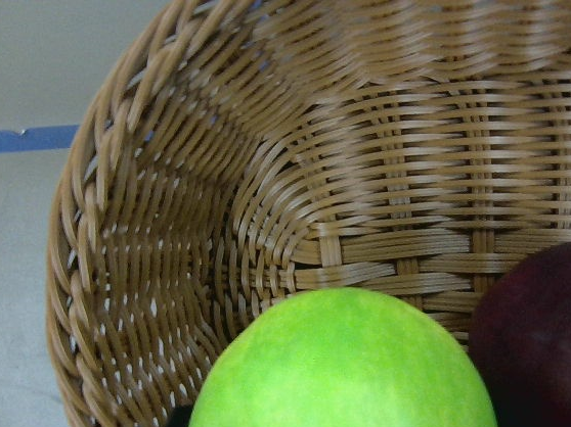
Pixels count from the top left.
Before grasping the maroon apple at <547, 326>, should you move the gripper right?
Yes.
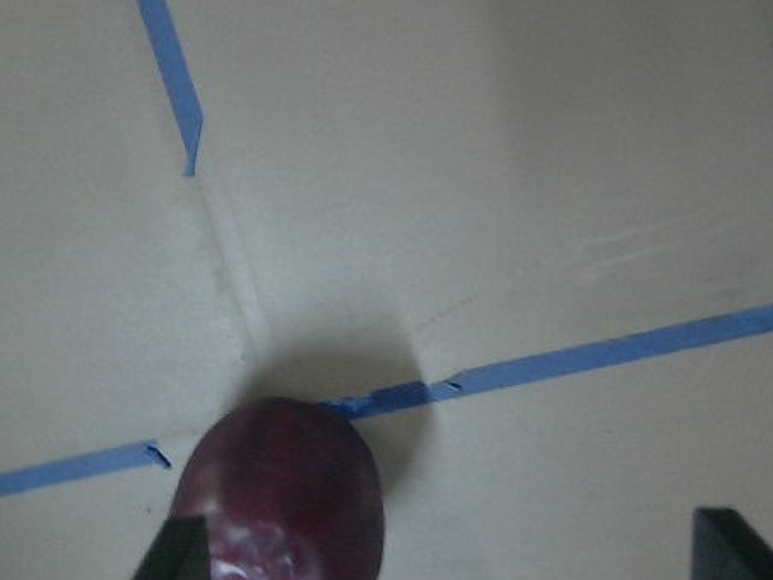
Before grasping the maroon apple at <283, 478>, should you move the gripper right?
No.
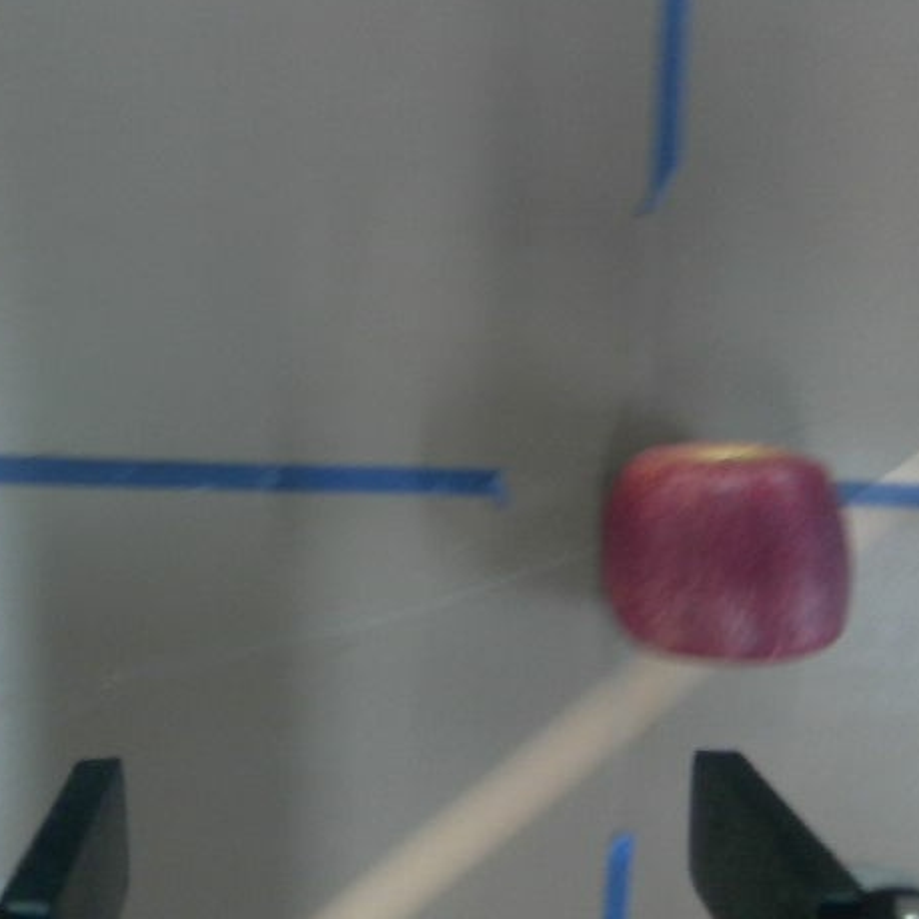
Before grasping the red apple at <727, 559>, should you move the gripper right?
Yes.
